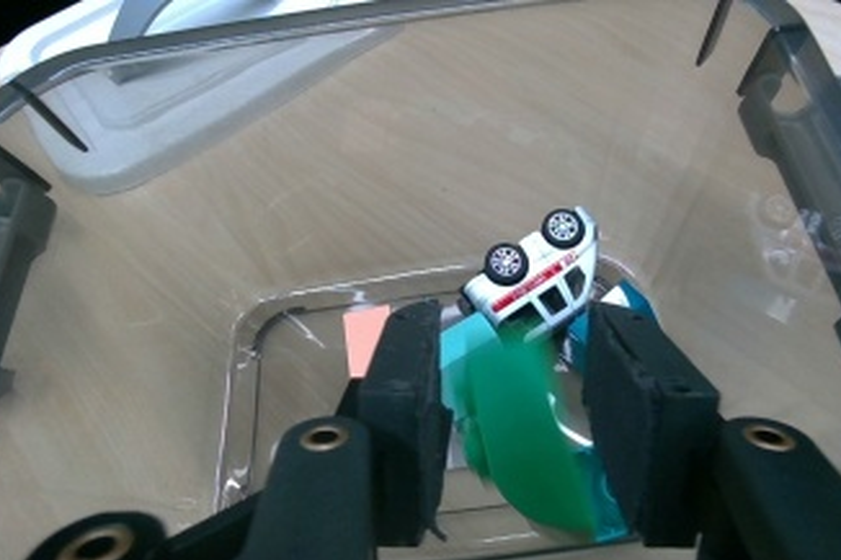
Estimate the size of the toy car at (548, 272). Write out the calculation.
True span ≈ 5.3 cm
Edges: (483, 312), (596, 245)
Apparent span = √((596 - 483)² + (312 - 245)²) = 131 px
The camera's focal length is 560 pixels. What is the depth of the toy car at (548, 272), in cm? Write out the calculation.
Distance from the camera = focal length · true span / apparent span = 560 · 5.3 / 131 = 22.7 cm
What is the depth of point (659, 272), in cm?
24.8
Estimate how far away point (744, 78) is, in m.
0.17
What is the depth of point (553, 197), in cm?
28.4
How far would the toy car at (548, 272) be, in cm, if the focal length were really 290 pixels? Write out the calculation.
Distance from the camera = focal length · true span / apparent span = 290 · 5.3 / 131 = 11.7 cm
